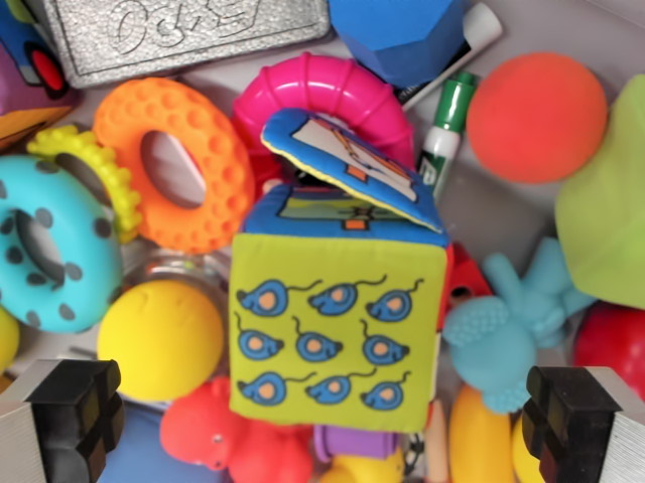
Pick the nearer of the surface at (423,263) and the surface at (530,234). The surface at (423,263).
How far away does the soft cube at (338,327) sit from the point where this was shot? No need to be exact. 18 centimeters.
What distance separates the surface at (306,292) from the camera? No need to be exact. 18 centimeters.
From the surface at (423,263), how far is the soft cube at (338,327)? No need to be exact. 4 centimeters.
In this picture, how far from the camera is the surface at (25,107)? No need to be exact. 22 centimeters.
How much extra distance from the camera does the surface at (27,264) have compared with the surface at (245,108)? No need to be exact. 5 centimeters.
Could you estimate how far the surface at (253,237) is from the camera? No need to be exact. 17 centimeters.
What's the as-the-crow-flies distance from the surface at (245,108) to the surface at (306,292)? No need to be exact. 10 centimeters.
